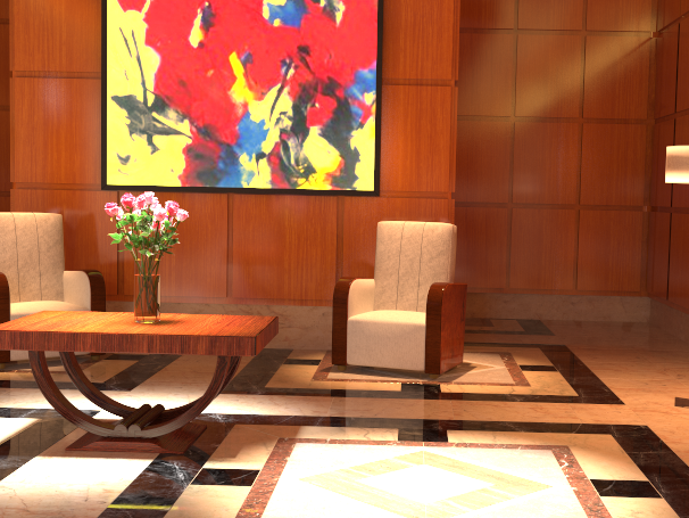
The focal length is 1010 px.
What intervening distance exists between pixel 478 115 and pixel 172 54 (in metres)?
3.23

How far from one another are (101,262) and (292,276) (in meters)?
1.40

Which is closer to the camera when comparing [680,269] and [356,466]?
[356,466]

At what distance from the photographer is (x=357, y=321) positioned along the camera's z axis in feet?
21.1

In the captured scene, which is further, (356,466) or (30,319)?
(30,319)

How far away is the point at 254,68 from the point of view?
283 inches

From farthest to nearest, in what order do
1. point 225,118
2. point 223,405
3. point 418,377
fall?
point 225,118 → point 418,377 → point 223,405

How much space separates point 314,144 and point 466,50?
2729mm

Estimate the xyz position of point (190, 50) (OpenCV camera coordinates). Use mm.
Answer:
(-1089, -1475, 7216)

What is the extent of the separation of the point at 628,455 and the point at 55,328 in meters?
2.59

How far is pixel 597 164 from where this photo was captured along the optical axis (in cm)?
928

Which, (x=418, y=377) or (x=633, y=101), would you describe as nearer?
(x=418, y=377)

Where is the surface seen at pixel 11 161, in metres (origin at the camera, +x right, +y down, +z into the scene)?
(-2.42, -0.71, 7.46)

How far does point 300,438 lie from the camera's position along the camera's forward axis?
4.70 meters

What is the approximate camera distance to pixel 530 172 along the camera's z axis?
9329 millimetres

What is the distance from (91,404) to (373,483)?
202 cm

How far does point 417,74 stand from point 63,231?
2.81 meters

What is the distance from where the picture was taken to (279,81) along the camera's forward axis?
7188 millimetres

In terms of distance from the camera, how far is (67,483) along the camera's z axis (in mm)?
3950

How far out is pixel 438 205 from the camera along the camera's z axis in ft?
23.7

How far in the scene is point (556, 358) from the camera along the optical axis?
23.6 feet

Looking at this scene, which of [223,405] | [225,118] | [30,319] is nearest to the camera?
[30,319]

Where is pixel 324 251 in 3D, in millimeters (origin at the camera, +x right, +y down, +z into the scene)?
(-142, -57, 7307)
